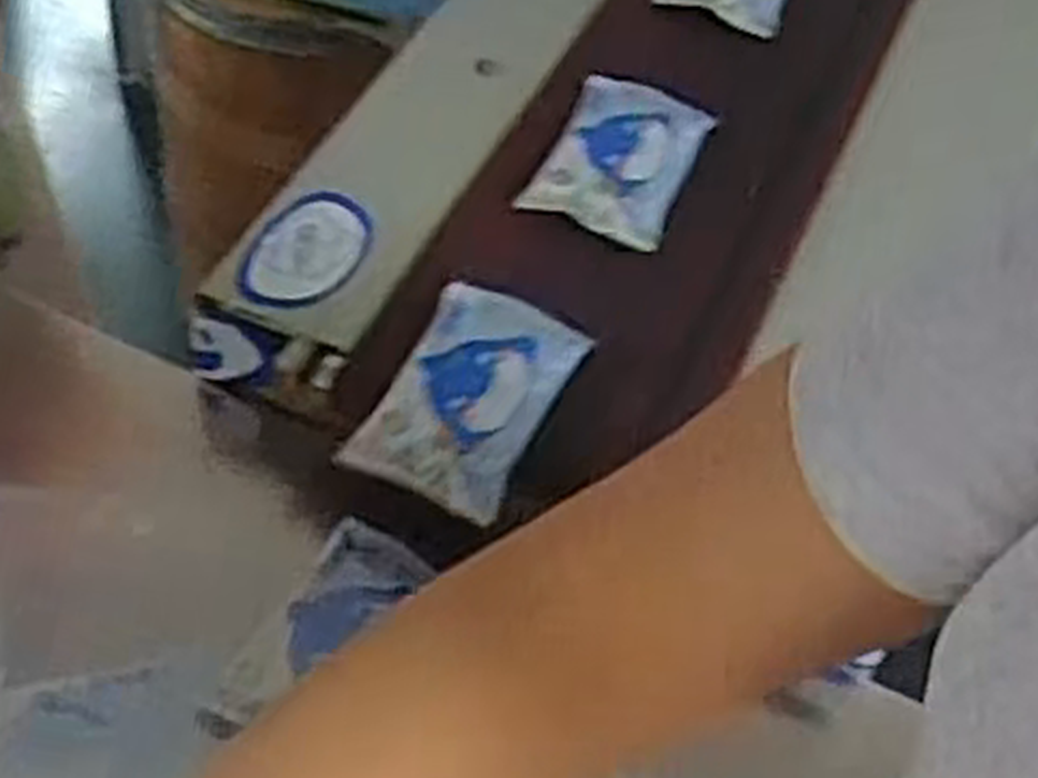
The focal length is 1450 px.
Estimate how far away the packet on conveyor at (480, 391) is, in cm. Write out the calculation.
Edge pixels: (522, 300), (413, 493)
True span ~ 12.2 cm
Span in the image = sqrt((522 - 413)**2 + (493 - 300)**2) = 222 px
Depth = focal length * true span / span in the image = 1450 * 12.2 / 222 = 79.7 cm
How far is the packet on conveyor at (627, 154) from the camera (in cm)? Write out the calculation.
Edge pixels: (652, 87), (583, 231)
True span ~ 10.3 cm
Span in the image = sqrt((652 - 583)**2 + (231 - 87)**2) = 160 px
Depth = focal length * true span / span in the image = 1450 * 10.3 / 160 = 93.3 cm
